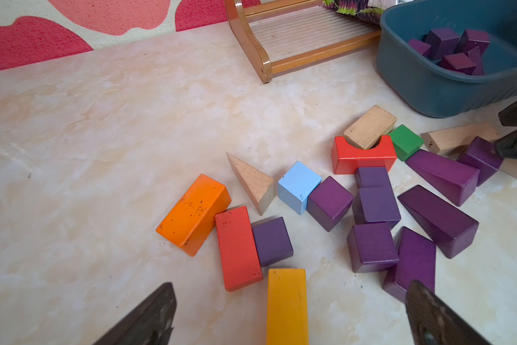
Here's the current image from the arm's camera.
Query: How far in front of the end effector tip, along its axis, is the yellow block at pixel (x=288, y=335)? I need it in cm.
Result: 2.6
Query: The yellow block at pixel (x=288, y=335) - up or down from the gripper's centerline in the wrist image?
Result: down
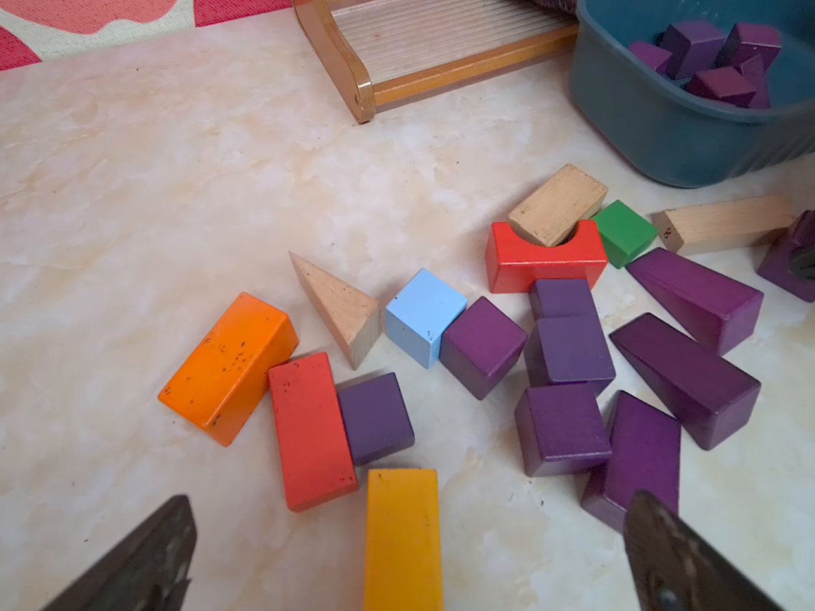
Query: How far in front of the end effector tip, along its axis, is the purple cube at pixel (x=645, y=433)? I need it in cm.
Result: 7.6
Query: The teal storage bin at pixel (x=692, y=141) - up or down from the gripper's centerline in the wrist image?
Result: up
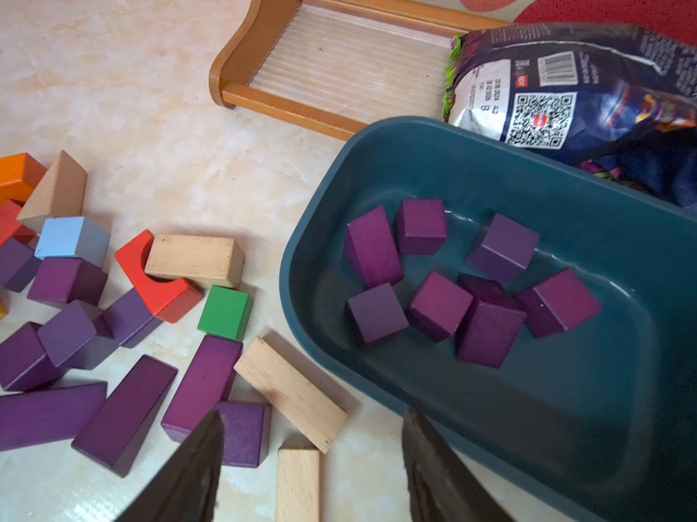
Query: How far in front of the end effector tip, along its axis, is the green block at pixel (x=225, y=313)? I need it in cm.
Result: 10.6
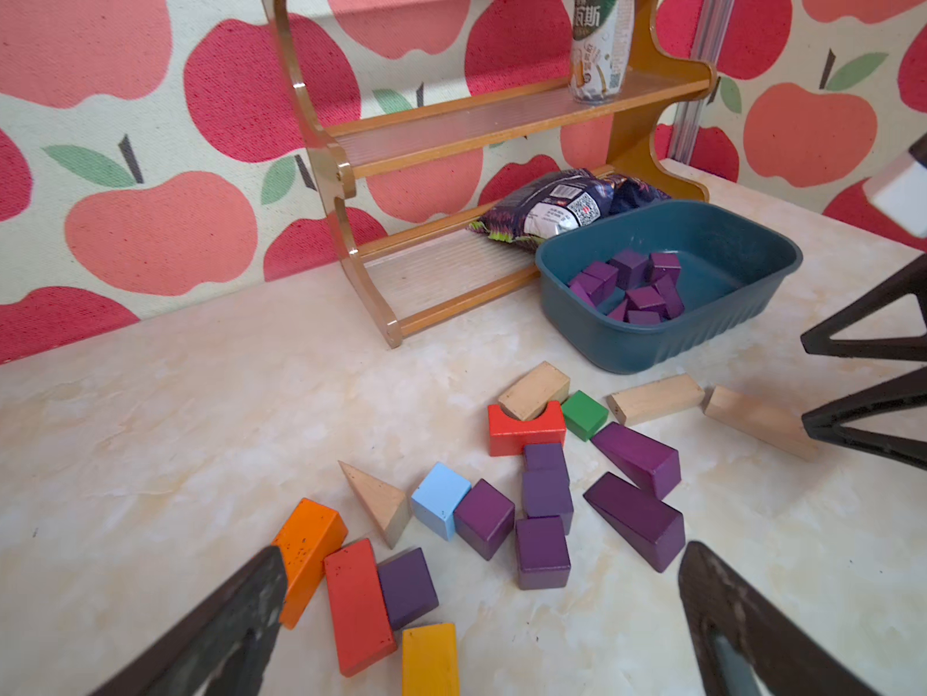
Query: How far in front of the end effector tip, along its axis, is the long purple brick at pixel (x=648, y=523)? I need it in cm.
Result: 11.0
